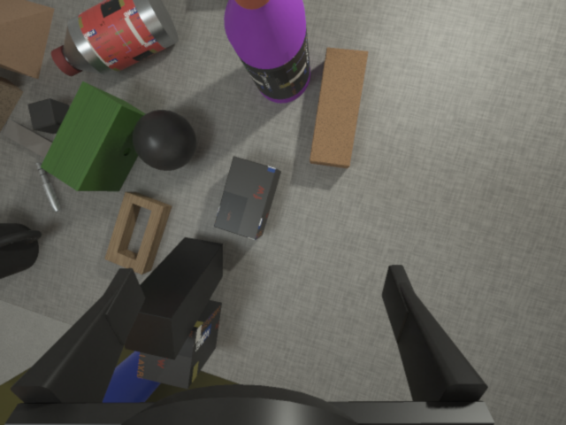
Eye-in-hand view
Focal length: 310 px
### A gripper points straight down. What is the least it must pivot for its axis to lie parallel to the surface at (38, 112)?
90 deg.

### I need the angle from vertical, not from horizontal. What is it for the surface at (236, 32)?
30 deg.

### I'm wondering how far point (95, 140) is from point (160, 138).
0.069 meters.

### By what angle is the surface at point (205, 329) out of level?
90 deg.

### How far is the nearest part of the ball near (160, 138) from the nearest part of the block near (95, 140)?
0.007 meters.

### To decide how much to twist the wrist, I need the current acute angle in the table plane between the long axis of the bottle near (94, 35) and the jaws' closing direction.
21 deg.

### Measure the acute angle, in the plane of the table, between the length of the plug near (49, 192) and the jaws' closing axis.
69 deg.

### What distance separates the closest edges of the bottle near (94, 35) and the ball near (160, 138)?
0.067 meters.

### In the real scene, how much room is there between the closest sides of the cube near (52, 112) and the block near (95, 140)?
0.042 meters.

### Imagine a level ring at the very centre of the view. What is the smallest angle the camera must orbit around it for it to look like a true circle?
8 deg.

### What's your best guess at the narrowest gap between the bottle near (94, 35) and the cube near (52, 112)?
0.036 meters.

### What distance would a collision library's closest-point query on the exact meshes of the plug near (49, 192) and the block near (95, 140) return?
0.052 meters.

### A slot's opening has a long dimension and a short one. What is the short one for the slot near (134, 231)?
0.026 meters.

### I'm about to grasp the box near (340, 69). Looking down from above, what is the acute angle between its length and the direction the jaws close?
81 deg.

